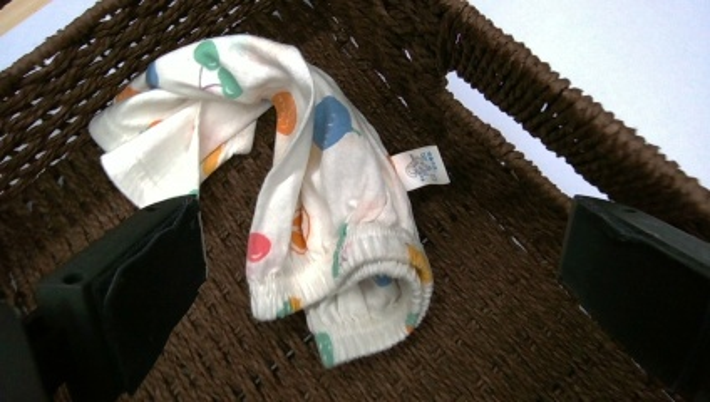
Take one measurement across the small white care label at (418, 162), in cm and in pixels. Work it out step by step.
Actual size: about 2.0 cm
Edges: (415, 149), (424, 185)
Size in pixels = sqrt((424 - 415)^2 + (185 - 149)^2) = 37 px
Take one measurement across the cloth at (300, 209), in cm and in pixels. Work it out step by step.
Actual size: about 18.7 cm
Edges: (153, 62), (416, 325)
Size in pixels = sqrt((416 - 153)^2 + (325 - 62)^2) = 372 px
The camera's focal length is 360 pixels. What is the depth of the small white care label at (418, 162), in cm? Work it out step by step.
Depth = focal length * actual size / size in pixels = 360 * 2.0 / 37 = 19.5 cm
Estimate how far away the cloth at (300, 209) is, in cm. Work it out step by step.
Depth = focal length * actual size / size in pixels = 360 * 18.7 / 372 = 18.1 cm
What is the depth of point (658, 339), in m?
0.066
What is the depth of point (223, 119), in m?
0.207
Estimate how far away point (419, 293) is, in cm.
16.3
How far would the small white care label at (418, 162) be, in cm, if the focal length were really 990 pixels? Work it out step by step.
Depth = focal length * actual size / size in pixels = 990 * 2.0 / 37 = 53.5 cm
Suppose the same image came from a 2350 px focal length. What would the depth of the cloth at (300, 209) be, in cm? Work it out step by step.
Depth = focal length * actual size / size in pixels = 2350 * 18.7 / 372 = 118.1 cm
